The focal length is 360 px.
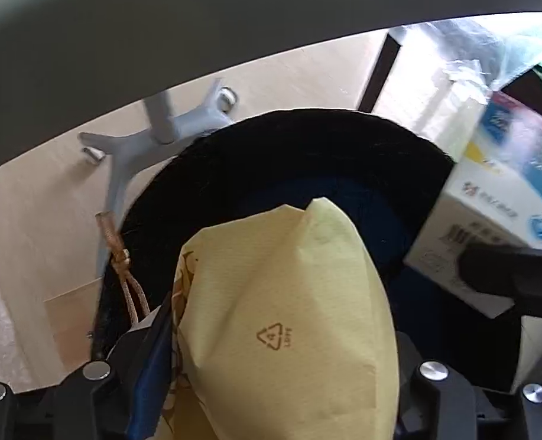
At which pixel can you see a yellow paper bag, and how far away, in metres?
(296, 350), 0.067 metres

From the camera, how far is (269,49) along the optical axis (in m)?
0.081

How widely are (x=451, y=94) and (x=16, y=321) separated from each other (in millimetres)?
1489

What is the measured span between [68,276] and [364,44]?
116.4 centimetres

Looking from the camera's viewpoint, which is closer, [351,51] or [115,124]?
[115,124]

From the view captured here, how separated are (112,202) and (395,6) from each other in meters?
0.743

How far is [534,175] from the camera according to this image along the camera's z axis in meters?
0.102

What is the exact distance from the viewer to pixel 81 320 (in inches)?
15.01

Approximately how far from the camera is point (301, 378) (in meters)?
0.063

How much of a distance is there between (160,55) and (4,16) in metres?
0.034

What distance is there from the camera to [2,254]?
0.774 m

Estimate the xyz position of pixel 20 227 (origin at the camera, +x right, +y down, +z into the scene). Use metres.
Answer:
(-0.668, 0.022, 0.807)

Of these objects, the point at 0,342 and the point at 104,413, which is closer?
the point at 104,413

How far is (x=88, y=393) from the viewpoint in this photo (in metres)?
0.064

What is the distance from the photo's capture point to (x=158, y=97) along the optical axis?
60.6 cm

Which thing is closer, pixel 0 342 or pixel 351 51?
pixel 0 342

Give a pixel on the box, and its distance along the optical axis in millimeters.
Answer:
[515,185], 100 millimeters

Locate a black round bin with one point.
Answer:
(325, 126)

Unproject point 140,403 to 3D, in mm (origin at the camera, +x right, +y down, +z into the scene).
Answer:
(-28, 40, 68)

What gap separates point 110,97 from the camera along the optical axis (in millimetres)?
69
